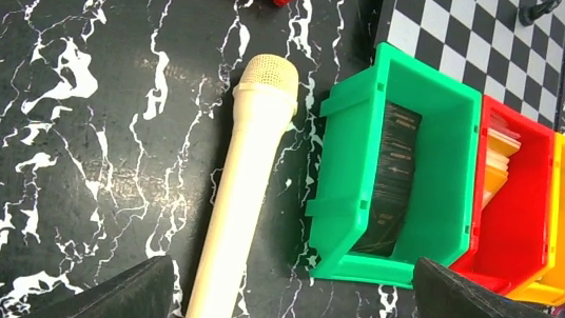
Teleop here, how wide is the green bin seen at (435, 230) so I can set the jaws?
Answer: 131 millimeters
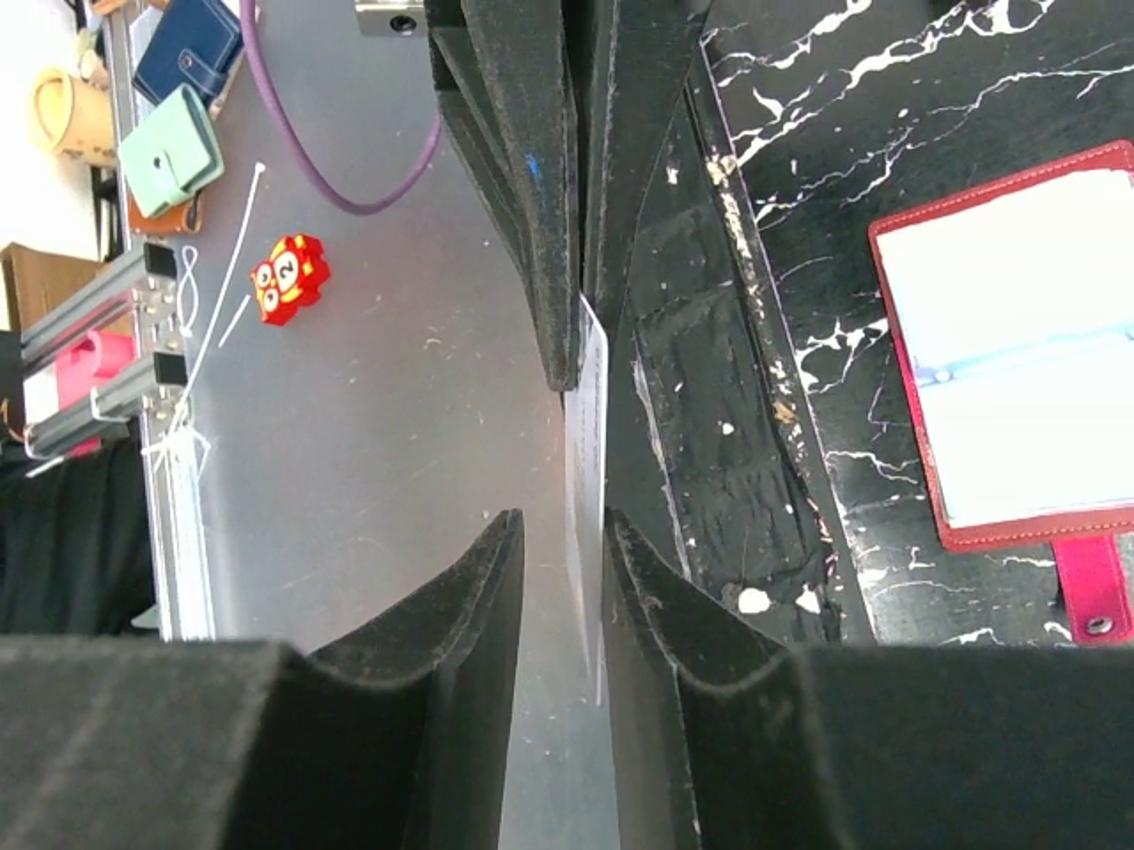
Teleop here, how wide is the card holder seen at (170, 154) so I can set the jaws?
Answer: 77 millimeters
